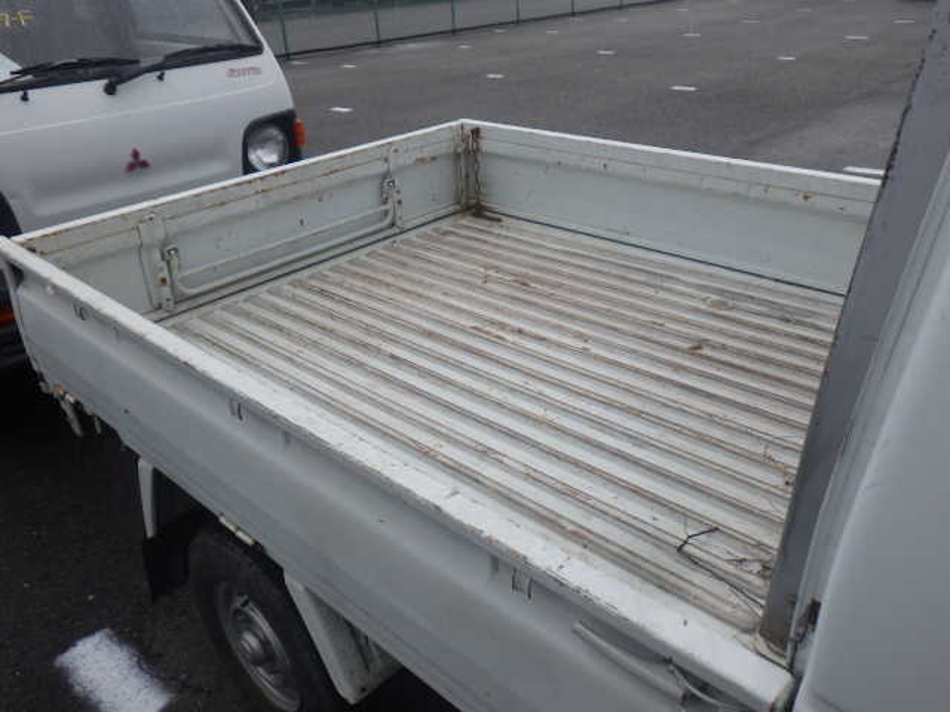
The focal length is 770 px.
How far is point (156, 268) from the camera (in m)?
1.835
